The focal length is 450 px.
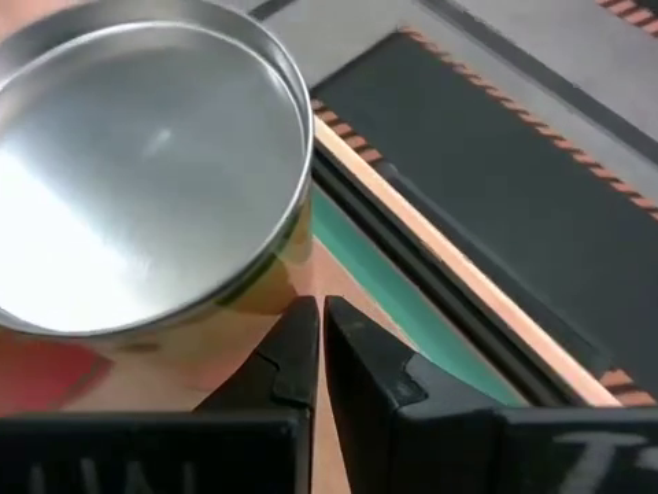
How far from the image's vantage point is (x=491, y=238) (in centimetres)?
121.0

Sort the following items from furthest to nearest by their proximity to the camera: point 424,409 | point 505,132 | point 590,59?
point 590,59
point 505,132
point 424,409

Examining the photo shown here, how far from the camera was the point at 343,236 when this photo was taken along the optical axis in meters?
0.324

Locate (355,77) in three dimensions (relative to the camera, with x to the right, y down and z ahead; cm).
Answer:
(8.1, -53.7, 142.8)

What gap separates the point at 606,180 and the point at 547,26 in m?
0.607

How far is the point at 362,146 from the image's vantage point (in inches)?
52.07

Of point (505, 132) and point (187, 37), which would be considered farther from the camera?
point (505, 132)

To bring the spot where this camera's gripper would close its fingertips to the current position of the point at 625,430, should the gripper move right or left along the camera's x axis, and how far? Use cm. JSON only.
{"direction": "right", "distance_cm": 2.4}

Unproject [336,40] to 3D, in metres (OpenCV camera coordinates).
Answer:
(0.022, -0.696, 1.510)

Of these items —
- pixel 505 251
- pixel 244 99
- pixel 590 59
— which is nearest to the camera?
pixel 244 99

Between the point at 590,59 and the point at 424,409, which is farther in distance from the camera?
the point at 590,59

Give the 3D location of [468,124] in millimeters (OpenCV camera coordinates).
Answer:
(406, -362, 1360)

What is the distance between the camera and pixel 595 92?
1.440m

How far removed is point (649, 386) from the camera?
1.076 metres

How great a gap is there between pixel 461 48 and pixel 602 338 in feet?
3.193

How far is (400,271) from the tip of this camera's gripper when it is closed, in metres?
0.212

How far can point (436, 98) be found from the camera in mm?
1400

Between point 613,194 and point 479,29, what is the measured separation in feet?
2.286

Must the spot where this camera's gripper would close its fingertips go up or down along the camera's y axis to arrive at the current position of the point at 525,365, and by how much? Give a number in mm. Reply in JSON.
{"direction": "down", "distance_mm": 56}

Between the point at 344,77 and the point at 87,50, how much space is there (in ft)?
4.602

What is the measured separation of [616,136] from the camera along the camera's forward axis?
4.518 feet

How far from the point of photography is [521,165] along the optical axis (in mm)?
1307

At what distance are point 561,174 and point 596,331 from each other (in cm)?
43.7

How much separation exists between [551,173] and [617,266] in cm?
29.5

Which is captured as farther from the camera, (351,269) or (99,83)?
(351,269)

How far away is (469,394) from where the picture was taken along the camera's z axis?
2.56 inches

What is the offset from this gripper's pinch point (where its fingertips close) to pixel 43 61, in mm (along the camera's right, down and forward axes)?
(-77, -69, 4)
